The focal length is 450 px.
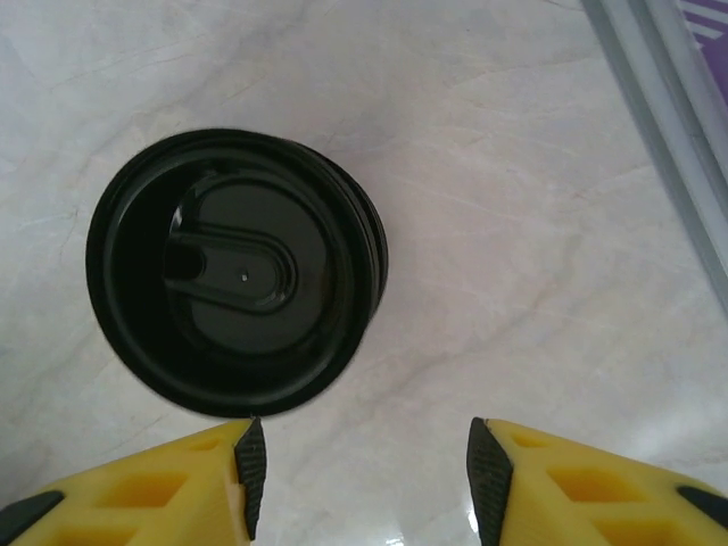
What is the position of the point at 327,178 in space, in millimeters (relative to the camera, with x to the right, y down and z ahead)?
(-9, -27, 126)

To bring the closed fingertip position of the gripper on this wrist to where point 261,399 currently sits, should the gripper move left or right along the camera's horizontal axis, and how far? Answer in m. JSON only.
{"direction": "left", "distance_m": 0.033}

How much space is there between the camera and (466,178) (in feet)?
0.651

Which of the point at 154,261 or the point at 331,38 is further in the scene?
the point at 331,38

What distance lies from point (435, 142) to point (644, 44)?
101mm

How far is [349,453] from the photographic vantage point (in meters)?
0.208

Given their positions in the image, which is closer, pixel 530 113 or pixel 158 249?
pixel 158 249

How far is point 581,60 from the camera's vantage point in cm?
19.3

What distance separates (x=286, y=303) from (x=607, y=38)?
181 mm

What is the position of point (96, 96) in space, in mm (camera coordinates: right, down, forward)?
(-122, -83, 205)

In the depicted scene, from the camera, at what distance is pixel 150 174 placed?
131mm

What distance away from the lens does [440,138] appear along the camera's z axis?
0.198 m

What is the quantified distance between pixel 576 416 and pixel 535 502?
0.537 feet

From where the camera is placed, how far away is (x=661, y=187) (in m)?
0.195

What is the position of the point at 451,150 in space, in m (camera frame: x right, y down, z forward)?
(0.041, -0.055, 0.198)

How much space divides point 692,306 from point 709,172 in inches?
2.36

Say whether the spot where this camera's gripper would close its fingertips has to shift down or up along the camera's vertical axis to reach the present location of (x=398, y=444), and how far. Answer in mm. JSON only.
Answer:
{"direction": "down", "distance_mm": 44}

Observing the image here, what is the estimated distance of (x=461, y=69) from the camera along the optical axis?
0.642 feet

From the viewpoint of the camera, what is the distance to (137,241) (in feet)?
0.468

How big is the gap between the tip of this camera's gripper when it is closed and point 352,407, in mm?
117

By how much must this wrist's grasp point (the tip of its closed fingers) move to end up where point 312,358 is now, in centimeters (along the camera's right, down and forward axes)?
(-1.6, -0.8, 5.1)

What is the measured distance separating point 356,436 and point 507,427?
0.136 m

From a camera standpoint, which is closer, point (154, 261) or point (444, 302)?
point (154, 261)

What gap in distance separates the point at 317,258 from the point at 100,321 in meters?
0.072

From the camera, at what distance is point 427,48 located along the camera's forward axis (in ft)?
0.643
